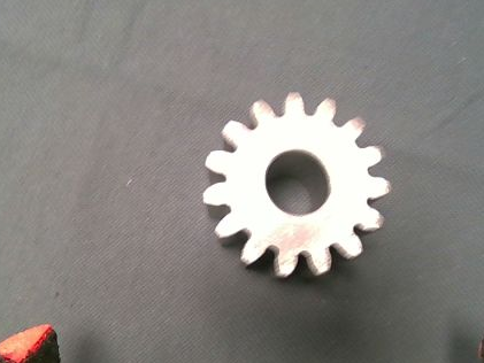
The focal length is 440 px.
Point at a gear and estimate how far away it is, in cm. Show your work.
Position in the image: (296, 132)
Opposite edges: (277, 116), (316, 274)
Span in pixels = √((316 − 277)² + (274 − 116)²) = 163 px
Actual span ≈ 4.0 cm
Depth = focal length × actual span / span in pixels = 440 × 4.0 / 163 = 10.8 cm
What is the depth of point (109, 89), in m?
0.127
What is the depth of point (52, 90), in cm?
12.6
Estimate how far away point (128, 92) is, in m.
0.127
